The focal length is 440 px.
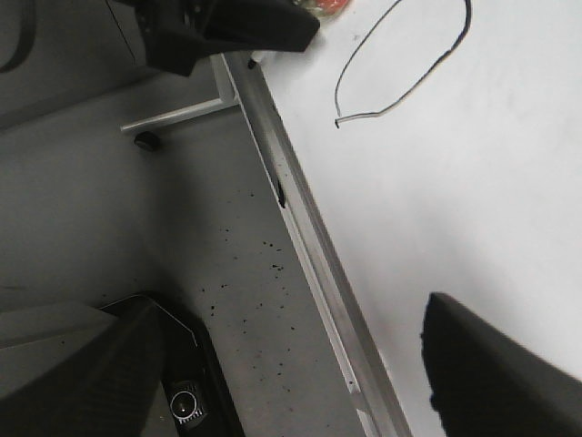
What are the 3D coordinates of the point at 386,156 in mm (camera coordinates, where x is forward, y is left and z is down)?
(241, -50, -29)

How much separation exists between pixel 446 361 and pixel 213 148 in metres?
1.22

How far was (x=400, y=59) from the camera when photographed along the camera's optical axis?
0.23m

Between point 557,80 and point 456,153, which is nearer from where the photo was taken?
point 557,80

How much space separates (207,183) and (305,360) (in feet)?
1.75

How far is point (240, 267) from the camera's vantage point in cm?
116.1

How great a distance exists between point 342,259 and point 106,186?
111.7cm

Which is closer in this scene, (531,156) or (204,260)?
(531,156)

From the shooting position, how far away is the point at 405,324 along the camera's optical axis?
237mm

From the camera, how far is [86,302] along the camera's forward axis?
3.725 feet

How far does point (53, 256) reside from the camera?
1178 millimetres

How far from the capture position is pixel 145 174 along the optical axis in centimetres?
124.6

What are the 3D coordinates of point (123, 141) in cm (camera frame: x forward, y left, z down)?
(127.7, 48.9, -19.2)

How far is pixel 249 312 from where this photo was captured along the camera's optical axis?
3.682 ft

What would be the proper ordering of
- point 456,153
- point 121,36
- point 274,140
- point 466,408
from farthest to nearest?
point 121,36
point 274,140
point 456,153
point 466,408

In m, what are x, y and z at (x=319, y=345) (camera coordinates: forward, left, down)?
(1.097, -0.061, 0.335)

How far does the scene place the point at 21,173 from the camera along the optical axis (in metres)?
1.25

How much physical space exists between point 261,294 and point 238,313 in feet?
0.24

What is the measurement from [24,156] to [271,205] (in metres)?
0.71

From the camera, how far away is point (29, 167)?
125.4 centimetres

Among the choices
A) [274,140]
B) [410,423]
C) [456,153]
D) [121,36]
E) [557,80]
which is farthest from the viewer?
[121,36]

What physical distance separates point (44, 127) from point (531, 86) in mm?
1385

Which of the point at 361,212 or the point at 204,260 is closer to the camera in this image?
the point at 361,212
